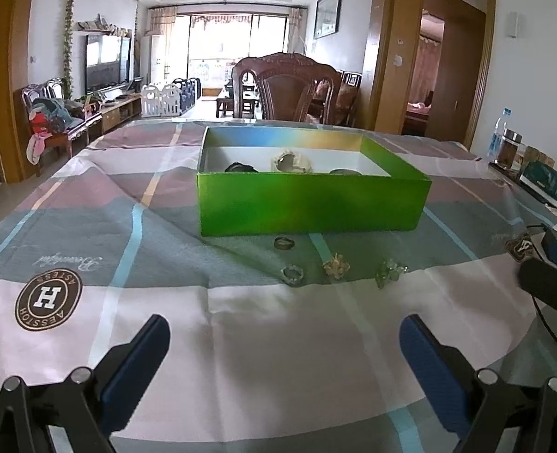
Report the point-to-point distance between the spot at pixel (193, 413) and the spot at pixel (191, 173). (in cm) Write numbers in words.
thirty-seven centimetres
Would the spot at pixel (385, 77) be more than 100 centimetres from the camera in this shot? Reply YES or NO.
YES
What's the depth of the spot at pixel (191, 173) in this frame in cm? Write numbers in words.
forty-four centimetres
